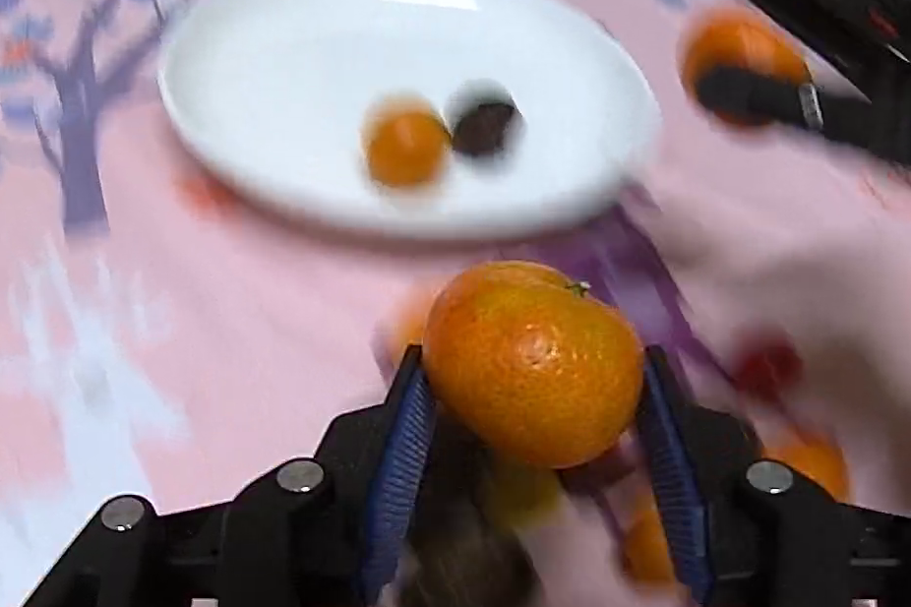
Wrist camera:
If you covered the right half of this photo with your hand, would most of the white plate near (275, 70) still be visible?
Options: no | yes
yes
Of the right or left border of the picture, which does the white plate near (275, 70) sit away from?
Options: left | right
right
